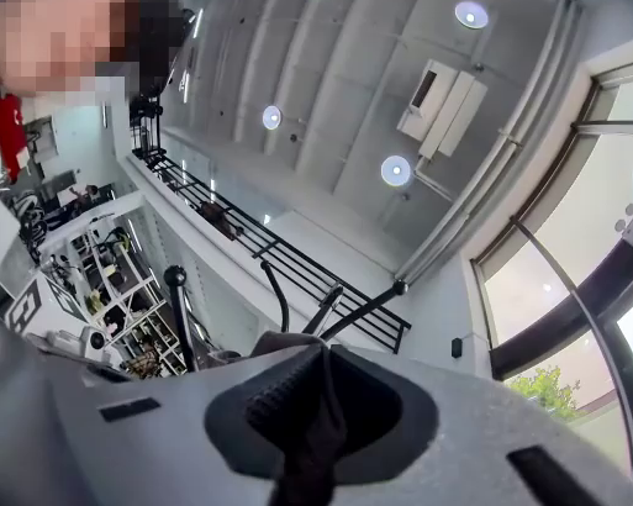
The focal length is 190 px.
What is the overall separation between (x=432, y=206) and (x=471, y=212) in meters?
1.040

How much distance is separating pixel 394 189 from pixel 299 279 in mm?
2893

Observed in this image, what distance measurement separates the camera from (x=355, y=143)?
3888mm

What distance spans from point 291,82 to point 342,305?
5.519 meters

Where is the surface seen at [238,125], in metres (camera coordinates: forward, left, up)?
(5.264, 2.601, 4.226)

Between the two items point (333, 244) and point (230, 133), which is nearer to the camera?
point (333, 244)

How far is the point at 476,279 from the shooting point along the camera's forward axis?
212.1 centimetres

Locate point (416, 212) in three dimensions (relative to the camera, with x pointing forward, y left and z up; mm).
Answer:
(3666, -2145, 871)

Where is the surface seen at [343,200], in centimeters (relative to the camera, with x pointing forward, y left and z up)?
(473.2, -70.3, 137.3)

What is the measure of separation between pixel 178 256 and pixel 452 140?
613.2 cm

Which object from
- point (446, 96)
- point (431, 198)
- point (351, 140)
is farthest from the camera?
point (351, 140)

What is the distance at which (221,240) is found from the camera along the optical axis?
2547mm

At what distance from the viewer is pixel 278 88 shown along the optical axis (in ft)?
13.239

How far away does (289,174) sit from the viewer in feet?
17.355

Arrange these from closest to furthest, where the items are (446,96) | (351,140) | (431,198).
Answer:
(446,96) → (431,198) → (351,140)

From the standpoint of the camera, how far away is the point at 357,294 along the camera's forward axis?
2.920 metres

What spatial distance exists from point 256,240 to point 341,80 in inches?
160.77

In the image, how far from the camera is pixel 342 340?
6.680ft

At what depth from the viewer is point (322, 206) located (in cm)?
463.2

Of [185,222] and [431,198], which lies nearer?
[185,222]

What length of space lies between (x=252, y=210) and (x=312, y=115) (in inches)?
133.33

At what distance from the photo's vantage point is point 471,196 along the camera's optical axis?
231.5 centimetres

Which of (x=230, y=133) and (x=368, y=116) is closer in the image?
(x=368, y=116)
